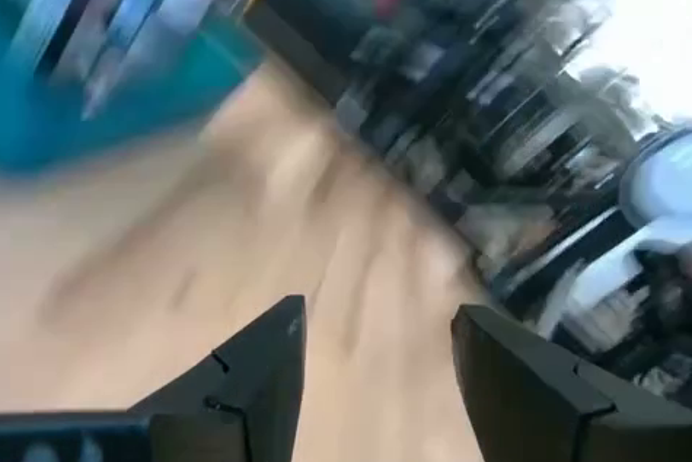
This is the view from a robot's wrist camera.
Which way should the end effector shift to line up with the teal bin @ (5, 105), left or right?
Left.
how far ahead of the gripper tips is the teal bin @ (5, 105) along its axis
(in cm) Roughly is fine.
Around 11cm.
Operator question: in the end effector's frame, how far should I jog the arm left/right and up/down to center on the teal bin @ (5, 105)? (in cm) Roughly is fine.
Left 16cm; up 4cm.
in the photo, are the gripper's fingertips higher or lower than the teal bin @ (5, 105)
Lower.
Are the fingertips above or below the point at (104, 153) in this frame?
Below.
